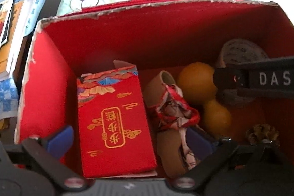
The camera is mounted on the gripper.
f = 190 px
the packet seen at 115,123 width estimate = 71 mm
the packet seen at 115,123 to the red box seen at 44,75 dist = 85 mm
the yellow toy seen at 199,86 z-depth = 199 mm
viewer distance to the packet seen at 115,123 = 188 mm
